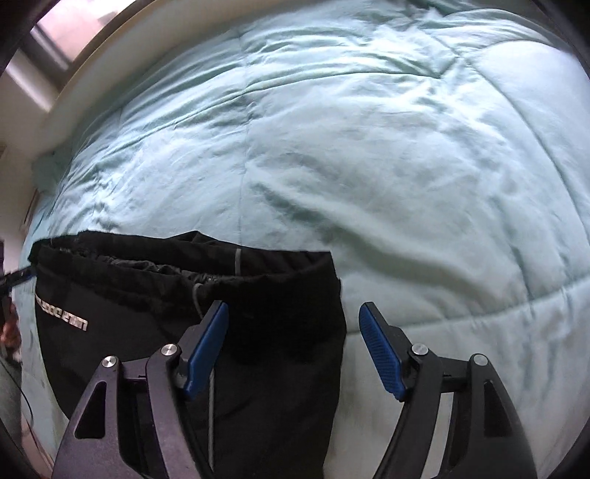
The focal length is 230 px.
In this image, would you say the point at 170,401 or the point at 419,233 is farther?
the point at 419,233

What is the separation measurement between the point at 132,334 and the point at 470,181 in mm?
363

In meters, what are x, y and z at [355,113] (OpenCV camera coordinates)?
(0.071, -0.152, 0.218)

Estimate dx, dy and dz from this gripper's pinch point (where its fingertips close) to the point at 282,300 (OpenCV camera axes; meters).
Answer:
(-0.009, 0.002, 0.022)

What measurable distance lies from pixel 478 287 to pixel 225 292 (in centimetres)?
19.8

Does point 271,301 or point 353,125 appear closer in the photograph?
point 271,301

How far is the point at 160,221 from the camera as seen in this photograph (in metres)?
0.237

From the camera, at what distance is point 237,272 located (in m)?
0.173

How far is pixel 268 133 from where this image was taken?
9.44 inches

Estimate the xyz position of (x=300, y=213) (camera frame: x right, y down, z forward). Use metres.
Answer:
(0.006, -0.028, 0.193)

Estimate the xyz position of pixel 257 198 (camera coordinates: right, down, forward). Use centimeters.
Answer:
(-3.5, -4.6, 21.3)

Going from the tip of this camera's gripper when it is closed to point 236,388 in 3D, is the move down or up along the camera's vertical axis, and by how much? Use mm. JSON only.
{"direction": "down", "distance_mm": 79}

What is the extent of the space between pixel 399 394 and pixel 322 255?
0.116 metres

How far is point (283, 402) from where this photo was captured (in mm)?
137

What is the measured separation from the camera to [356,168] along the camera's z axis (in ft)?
0.642

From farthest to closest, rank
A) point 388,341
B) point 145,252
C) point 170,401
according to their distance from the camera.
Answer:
point 145,252 → point 388,341 → point 170,401

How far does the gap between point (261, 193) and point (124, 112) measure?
47.3 centimetres

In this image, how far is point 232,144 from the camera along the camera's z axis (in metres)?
0.250

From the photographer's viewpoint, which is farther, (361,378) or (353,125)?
(353,125)

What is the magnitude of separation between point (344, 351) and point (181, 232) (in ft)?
0.650

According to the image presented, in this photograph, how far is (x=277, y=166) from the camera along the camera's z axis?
8.74 inches

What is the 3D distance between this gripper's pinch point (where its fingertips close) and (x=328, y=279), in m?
0.036

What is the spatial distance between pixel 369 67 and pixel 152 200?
1.171 ft

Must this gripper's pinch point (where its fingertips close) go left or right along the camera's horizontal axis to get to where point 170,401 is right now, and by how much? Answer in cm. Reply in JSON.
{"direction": "left", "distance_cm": 3.8}

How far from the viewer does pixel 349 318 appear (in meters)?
0.156

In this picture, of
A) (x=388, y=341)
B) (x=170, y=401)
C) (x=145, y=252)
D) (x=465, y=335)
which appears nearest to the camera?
(x=170, y=401)

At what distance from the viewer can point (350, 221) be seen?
178 mm
